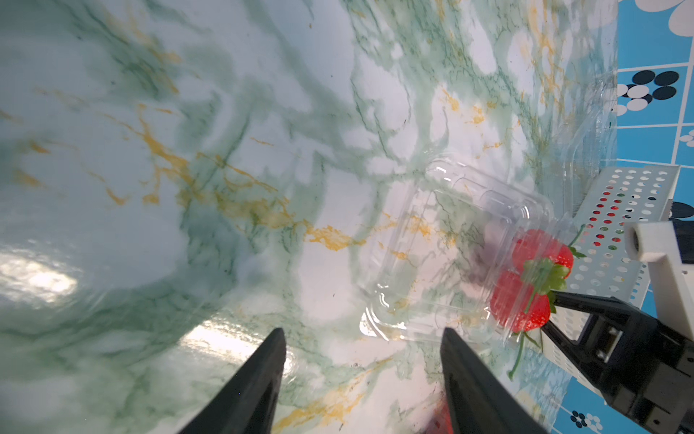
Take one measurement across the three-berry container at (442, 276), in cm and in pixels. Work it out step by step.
Actual span ≈ 14.4 cm
Edges: (427, 340), (495, 177)
Span in pixels = sqrt((495 - 427)^2 + (340 - 177)^2) = 177 px
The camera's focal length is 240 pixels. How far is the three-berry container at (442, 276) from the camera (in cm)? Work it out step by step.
Distance from the camera = focal length * actual span / span in pixels = 240 * 14.4 / 177 = 19.5 cm
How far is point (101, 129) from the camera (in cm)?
7.8
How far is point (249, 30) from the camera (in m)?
0.096
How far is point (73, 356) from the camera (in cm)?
8.1
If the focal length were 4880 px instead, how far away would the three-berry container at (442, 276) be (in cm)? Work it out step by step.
Distance from the camera = focal length * actual span / span in pixels = 4880 * 14.4 / 177 = 397.0 cm
